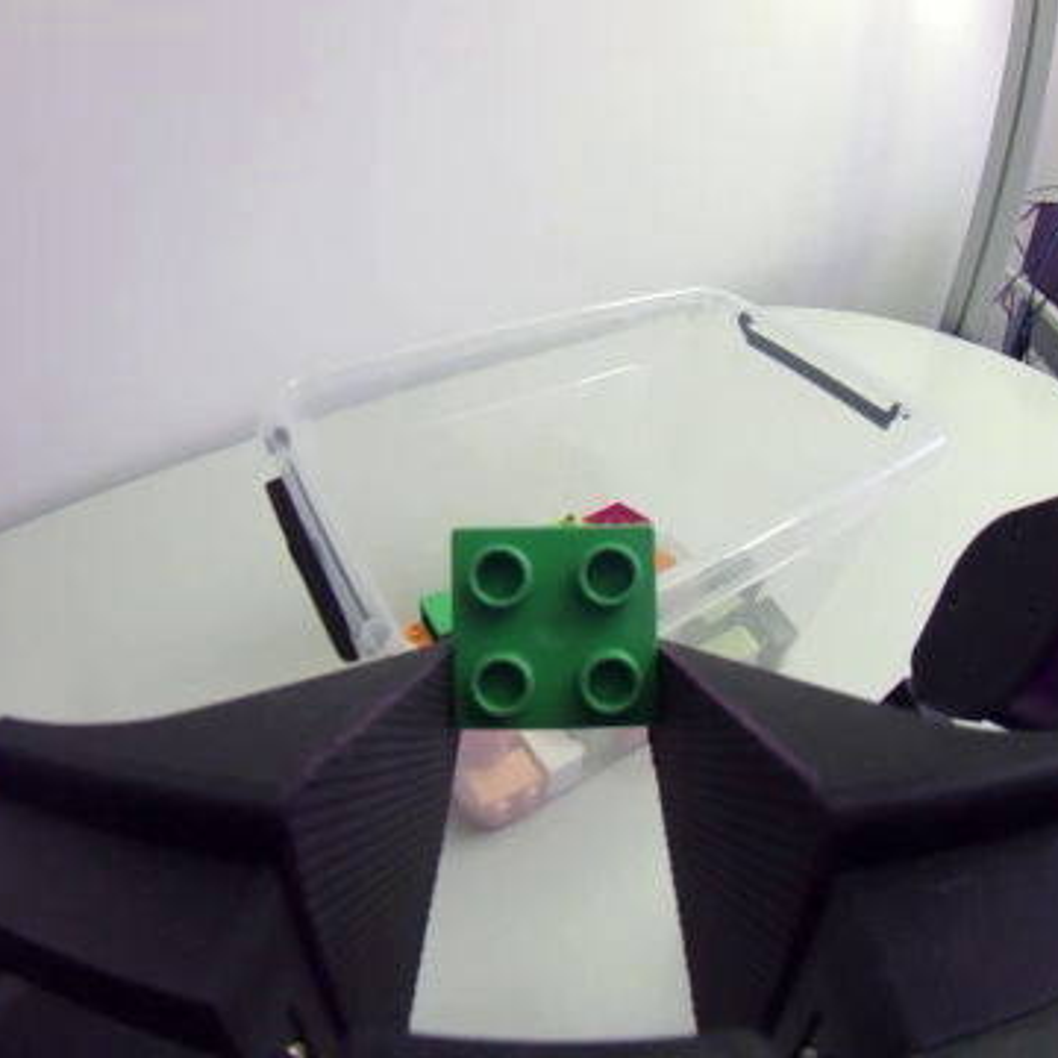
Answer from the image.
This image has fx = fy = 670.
Q: If an object sitting exactly at the photo's centre swapped places with the container @ (786, 483), which way would the container @ (786, 483) move, right or left?
A: Left.
Q: If the camera pans left, does the container @ (786, 483) leave the frame later or earlier than whatever is at the centre right now?
A: Earlier.
